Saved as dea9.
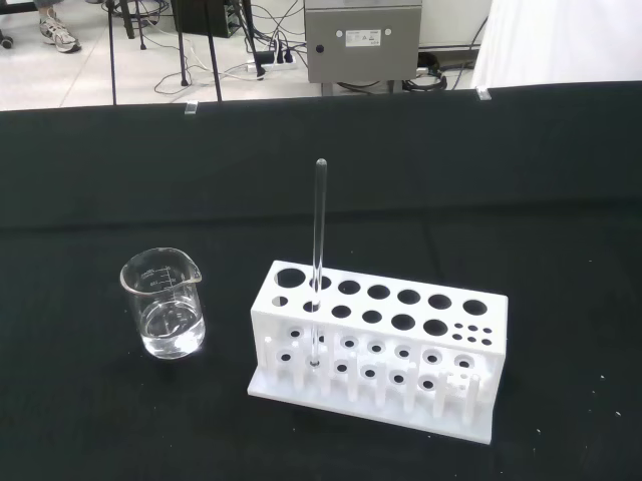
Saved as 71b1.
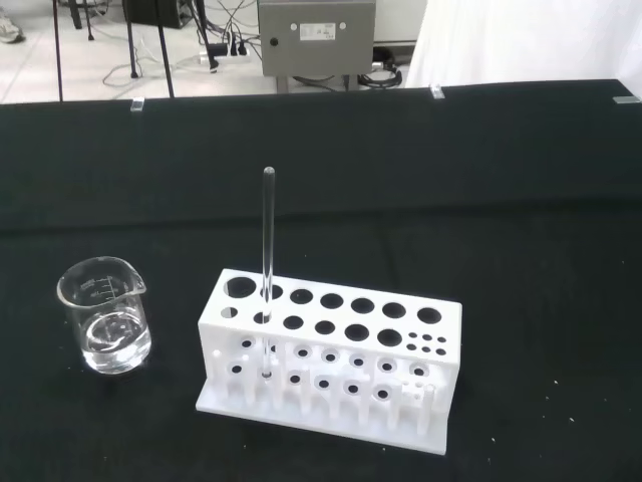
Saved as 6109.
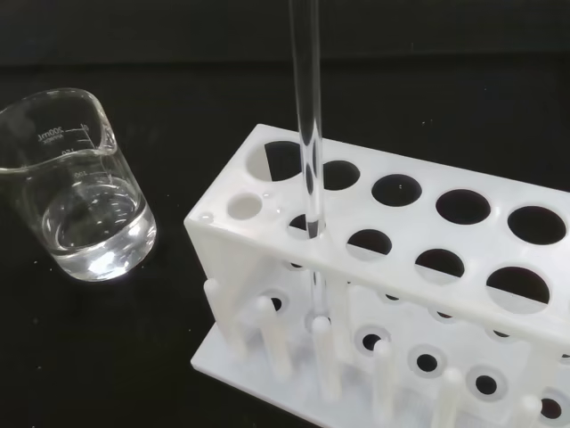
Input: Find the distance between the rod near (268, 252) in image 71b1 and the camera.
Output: 48.4cm
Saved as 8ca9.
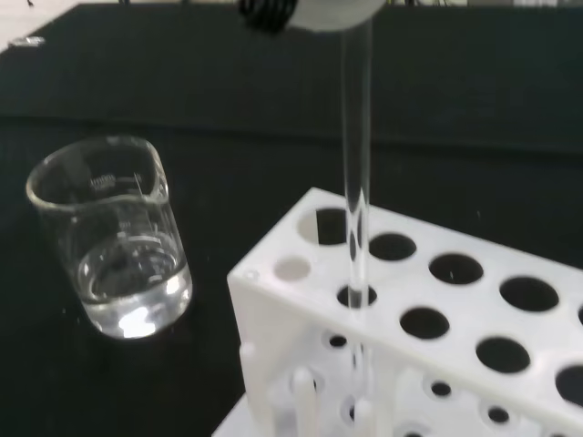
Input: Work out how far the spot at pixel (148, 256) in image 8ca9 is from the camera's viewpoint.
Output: 30.8cm
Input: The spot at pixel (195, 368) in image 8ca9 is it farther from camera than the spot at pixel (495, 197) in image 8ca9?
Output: no
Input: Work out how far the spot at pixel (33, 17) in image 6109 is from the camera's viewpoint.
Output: 58.9cm
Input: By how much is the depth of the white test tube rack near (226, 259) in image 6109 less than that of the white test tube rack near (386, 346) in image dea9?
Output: 29.6cm
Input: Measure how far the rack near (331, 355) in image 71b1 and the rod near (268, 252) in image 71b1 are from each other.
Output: 13.6cm
